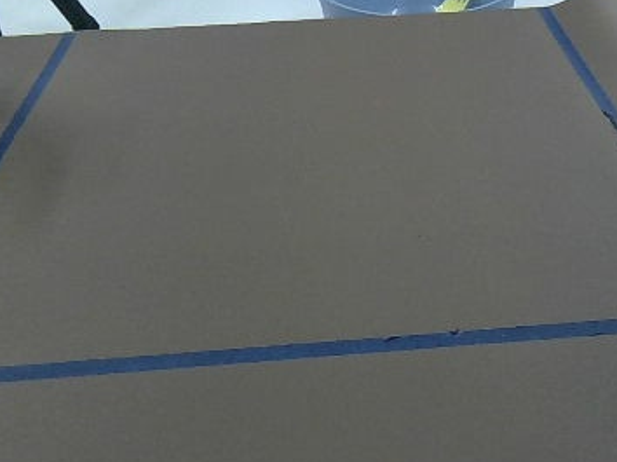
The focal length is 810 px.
[INFO] the spot at (284,114) range from camera (cm): 56.0
[INFO] range the spot at (152,421) to the spot at (204,429) (cm): 2.3
[INFO] the spot at (204,429) camera depth (cm): 34.1
[INFO] the spot at (152,421) distance to camera (cm): 34.8
